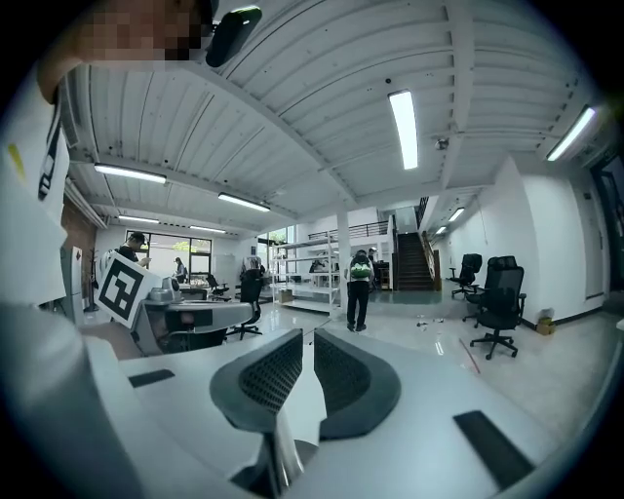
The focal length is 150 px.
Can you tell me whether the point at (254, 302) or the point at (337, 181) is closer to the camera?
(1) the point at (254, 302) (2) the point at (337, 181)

(1) the point at (254, 302)

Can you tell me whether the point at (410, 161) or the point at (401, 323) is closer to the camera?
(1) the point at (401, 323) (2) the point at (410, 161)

(2) the point at (410, 161)

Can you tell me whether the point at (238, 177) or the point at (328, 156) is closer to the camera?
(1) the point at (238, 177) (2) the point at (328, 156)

(2) the point at (328, 156)

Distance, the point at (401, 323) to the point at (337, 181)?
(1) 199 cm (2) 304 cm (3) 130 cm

(2) 304 cm

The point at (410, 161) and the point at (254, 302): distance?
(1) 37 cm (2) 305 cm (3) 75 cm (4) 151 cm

(2) 305 cm

